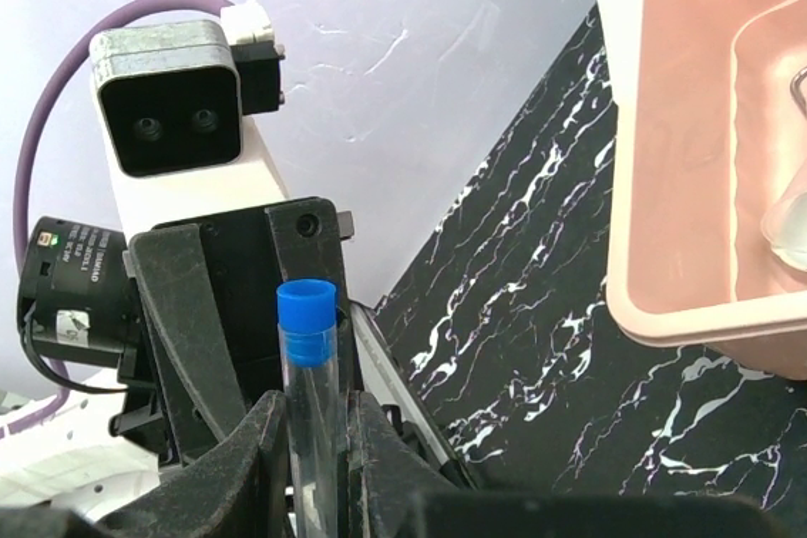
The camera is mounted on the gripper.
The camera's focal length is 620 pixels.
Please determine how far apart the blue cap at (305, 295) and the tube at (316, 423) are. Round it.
~3 cm

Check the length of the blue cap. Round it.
Estimated 2 cm.

